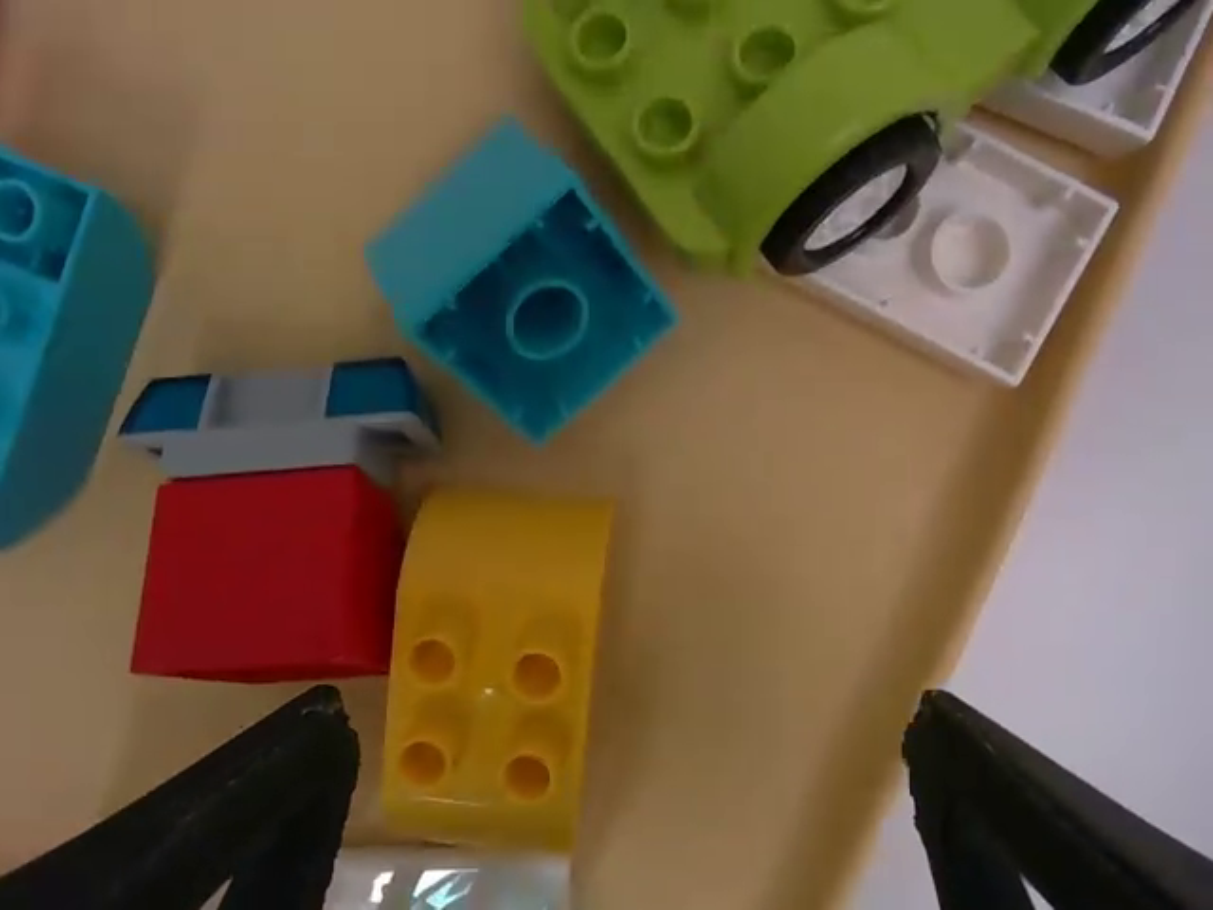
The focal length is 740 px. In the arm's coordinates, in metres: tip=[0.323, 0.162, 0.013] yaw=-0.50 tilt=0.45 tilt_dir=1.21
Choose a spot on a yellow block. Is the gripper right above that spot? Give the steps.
Yellow block: at (497, 704)
Where the gripper would land: (641, 649)
Offset right in the image ≈ -0.021 m
Offset up in the image ≈ -0.003 m
Image right, in the arm's axes = (cos(yaw), sin(yaw)) = (cos(-0.50), sin(-0.50)) = (0.878, -0.479)
Image up, in the arm's axes = (-sin(yaw), cos(yaw)) = (0.479, 0.878)
Move = offset right * image right + offset up * image up = -0.021 * (0.878, -0.479) + (-0.003) * (0.479, 0.878) = (-0.020, 0.007) m
Target = tip + move = (0.323, 0.162) + (-0.020, 0.007) = (0.303, 0.169) m
Distance to move = sqrt((-0.020)^2 + 0.007^2) = 0.021 m
Lined up (within 0.02 m)? 0.021 >= 0.02, so no
